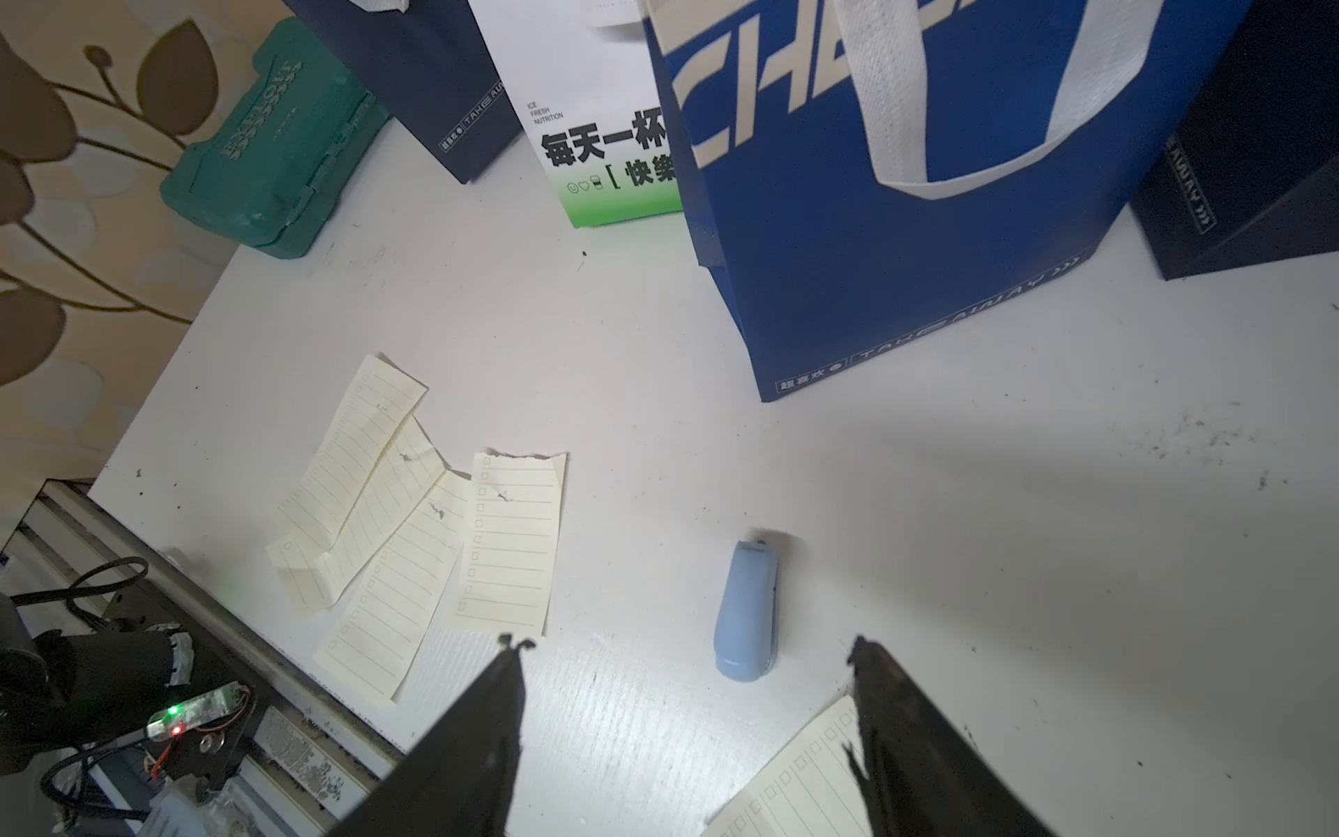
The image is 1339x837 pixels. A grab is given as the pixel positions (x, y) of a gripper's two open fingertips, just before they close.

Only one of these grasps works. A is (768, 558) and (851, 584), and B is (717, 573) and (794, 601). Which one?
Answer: B

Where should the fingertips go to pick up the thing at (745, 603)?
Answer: [[709, 596], [797, 621]]

